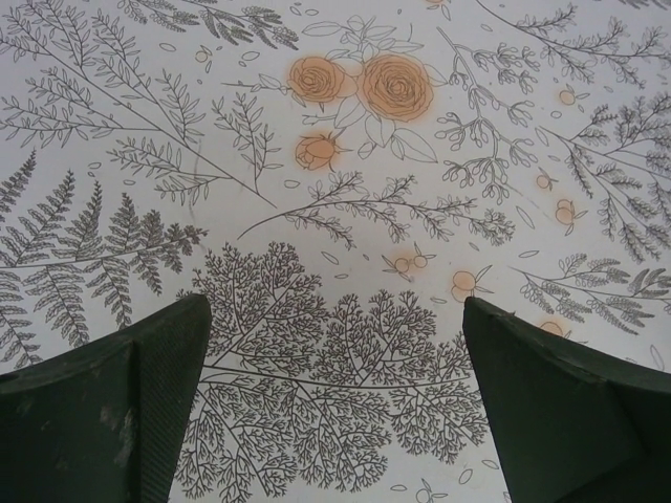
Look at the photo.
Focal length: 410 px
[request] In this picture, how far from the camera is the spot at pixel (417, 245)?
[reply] Depth: 19.3 cm.
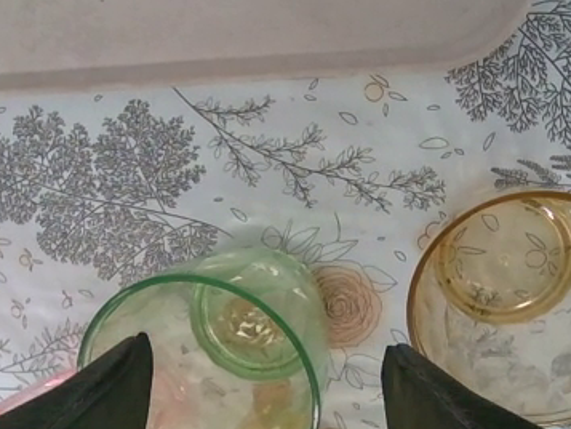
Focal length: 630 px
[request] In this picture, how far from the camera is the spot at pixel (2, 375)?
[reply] Depth: 32.2 cm.
